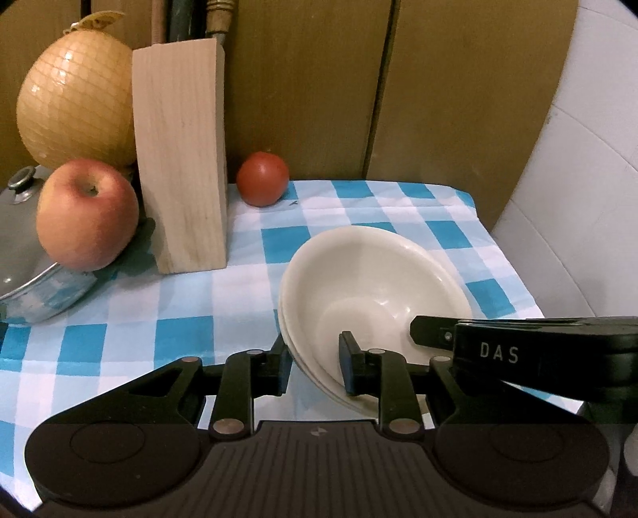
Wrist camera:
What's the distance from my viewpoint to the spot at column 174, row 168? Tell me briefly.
Close to 22.1 centimeters.
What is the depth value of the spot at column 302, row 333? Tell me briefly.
About 13.9 centimeters.
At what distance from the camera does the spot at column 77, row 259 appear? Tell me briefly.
Around 14.9 centimeters.
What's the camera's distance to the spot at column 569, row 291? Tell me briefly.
I'd estimate 42.0 centimeters.
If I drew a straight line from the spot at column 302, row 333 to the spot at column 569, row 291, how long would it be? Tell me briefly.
Looks like 56.2 centimeters.
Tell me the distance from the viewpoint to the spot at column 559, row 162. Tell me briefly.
That's 40.6 centimeters.
